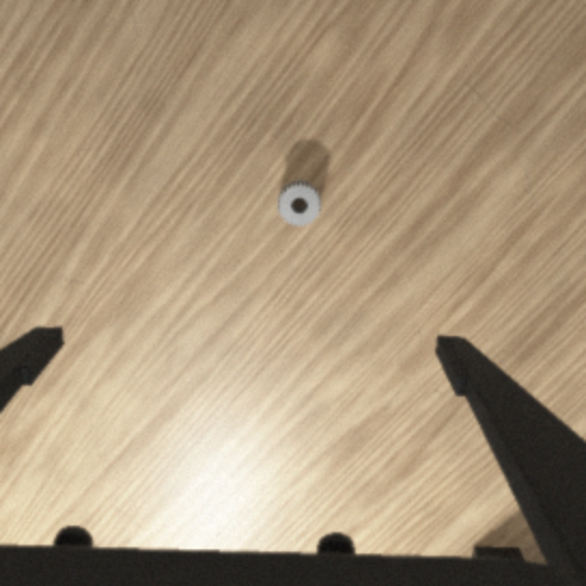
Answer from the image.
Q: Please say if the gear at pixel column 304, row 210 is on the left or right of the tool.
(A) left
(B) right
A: B
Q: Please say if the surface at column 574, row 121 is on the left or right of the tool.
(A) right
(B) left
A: A
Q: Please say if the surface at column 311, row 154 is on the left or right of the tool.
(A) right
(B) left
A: A
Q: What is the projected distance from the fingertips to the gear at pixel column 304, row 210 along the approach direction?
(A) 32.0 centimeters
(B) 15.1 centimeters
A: B
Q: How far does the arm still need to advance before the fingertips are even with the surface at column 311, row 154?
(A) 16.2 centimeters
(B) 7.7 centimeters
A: A
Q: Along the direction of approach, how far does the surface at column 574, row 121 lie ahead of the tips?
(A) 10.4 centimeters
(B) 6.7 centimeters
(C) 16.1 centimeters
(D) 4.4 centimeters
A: C
